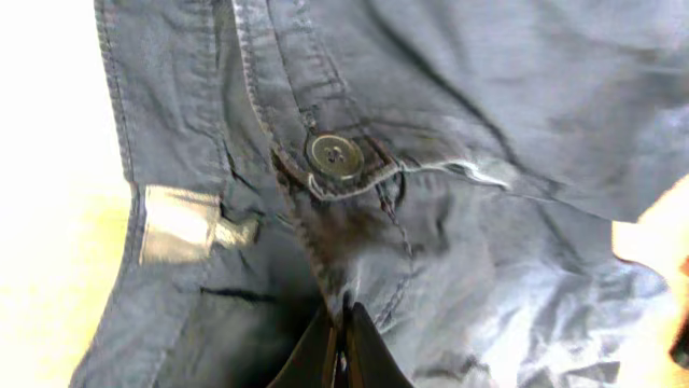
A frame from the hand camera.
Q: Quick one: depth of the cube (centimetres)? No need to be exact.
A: I don't see any cube in this image.
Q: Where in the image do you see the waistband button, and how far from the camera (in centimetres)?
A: column 335, row 156, 18 cm
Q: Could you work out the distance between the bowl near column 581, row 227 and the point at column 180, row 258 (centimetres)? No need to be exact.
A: This photo doesn't show any bowl.
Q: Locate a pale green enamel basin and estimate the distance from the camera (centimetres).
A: This image doesn't seem to have a pale green enamel basin in it.
